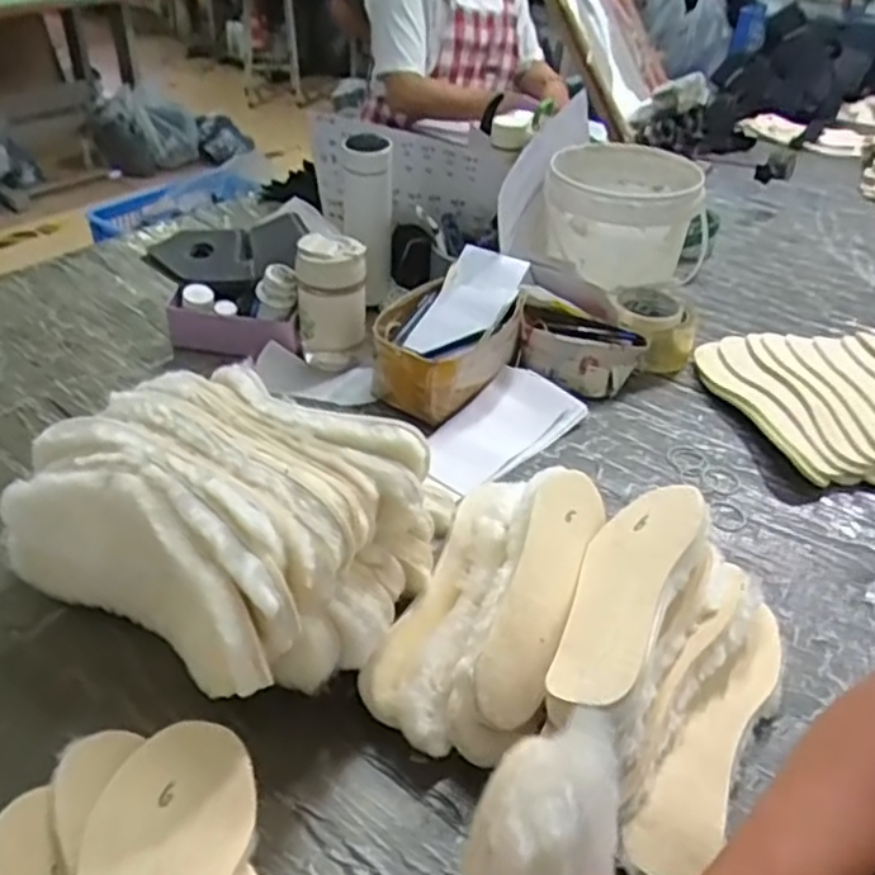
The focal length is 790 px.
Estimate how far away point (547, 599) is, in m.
0.65
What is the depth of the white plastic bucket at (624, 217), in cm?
110.8
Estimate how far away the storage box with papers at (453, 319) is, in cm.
97.9
